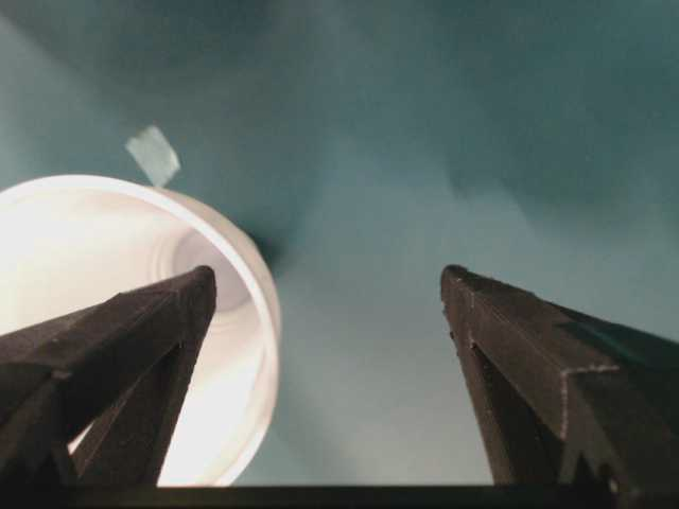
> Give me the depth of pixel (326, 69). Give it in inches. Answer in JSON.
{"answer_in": 7.6}
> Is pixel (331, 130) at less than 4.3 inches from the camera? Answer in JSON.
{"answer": false}
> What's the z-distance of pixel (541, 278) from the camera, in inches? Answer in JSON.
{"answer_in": 7.8}
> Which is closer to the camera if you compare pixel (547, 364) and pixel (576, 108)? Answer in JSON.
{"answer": "pixel (547, 364)"}
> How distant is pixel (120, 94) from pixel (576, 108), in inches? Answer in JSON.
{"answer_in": 5.3}
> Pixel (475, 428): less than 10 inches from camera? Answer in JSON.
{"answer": true}
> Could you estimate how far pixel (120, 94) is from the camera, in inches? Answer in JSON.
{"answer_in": 8.0}
